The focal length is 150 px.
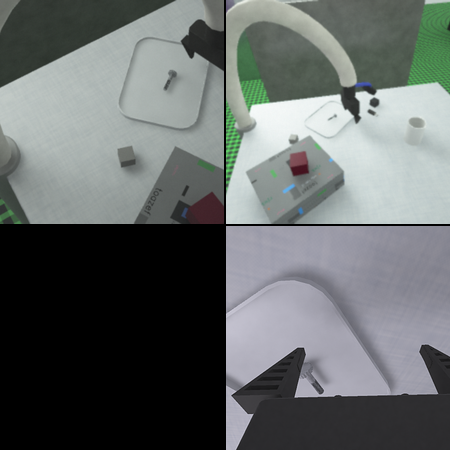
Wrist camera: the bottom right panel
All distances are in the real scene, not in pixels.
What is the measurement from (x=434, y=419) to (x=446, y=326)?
128 millimetres

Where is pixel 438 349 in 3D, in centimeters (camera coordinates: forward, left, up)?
(17.1, -12.1, -1.4)

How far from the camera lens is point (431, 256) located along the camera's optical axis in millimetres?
115

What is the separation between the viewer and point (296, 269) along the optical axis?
124 millimetres

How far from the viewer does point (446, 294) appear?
0.434 ft

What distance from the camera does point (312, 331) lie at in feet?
0.509

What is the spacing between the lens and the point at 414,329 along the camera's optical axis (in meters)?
0.155

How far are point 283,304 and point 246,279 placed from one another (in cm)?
3.3

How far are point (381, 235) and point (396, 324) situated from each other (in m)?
0.081

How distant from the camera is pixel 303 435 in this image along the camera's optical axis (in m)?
0.061

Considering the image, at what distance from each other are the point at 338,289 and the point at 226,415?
27.2cm

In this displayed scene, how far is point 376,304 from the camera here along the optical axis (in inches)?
5.51

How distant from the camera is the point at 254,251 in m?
0.118

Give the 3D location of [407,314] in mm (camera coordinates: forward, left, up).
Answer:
(145, -70, 23)

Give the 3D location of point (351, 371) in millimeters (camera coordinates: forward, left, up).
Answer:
(190, -18, -42)

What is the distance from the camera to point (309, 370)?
0.555 ft
